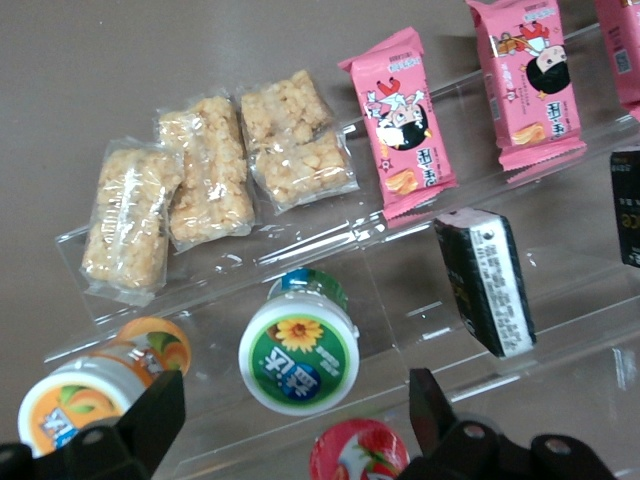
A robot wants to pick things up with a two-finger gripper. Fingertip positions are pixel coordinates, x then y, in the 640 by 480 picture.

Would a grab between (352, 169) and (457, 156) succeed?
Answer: Yes

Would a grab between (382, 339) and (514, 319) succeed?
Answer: No

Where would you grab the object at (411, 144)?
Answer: [[408, 235], [506, 188]]

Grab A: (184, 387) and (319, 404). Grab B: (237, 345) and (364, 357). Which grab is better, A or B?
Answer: B

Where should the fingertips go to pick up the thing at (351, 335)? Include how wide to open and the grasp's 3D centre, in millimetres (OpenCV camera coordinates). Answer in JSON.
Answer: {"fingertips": [[230, 323], [374, 348]], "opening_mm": 77, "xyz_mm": [-12, 50, 203]}

